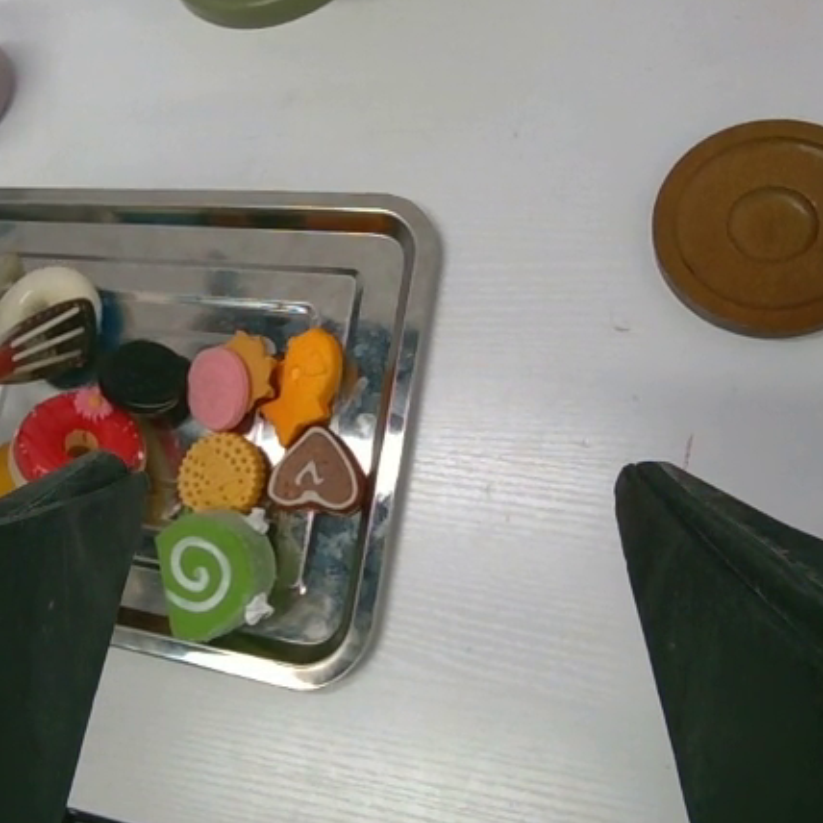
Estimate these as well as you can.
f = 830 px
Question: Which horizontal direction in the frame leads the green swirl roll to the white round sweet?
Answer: left

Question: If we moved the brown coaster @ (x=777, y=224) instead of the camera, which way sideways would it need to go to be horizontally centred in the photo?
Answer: left

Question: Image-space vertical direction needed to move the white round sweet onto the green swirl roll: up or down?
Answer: down

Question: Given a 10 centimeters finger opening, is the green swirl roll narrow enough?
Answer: yes

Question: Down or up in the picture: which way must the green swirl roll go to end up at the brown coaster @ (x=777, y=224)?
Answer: up

